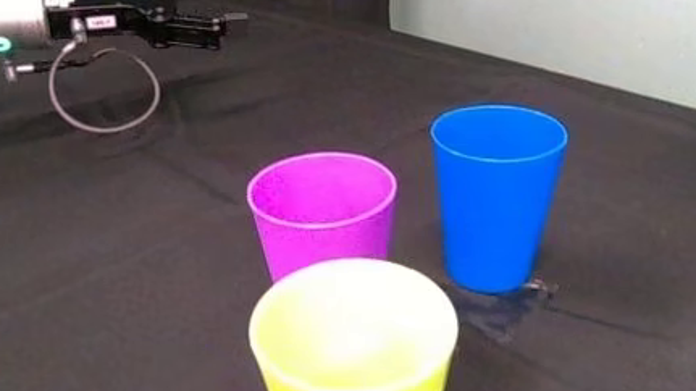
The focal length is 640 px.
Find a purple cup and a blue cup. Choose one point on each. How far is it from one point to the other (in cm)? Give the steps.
Purple cup: at (320, 206), depth ≈ 30.9 cm
Blue cup: at (496, 235), depth ≈ 30.5 cm
Offset in the image plane ≈ 8.6 cm
Depth offset = 30.9 - 30.5 = 0.4 cm
Distance = √(offset in the image plane² + depth offset²) = √(8.6² + 0.4²) = 8.6 cm
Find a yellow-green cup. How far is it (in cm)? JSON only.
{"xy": [352, 335], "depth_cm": 21.8}
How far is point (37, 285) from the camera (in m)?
0.366
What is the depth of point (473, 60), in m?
0.633
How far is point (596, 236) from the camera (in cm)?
36.5
